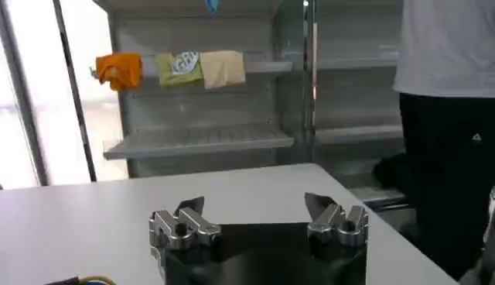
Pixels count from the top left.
The true width of the cloth at (119, 66) is 190 mm.
The cloth at (119, 66) sits 1088 mm from the camera.
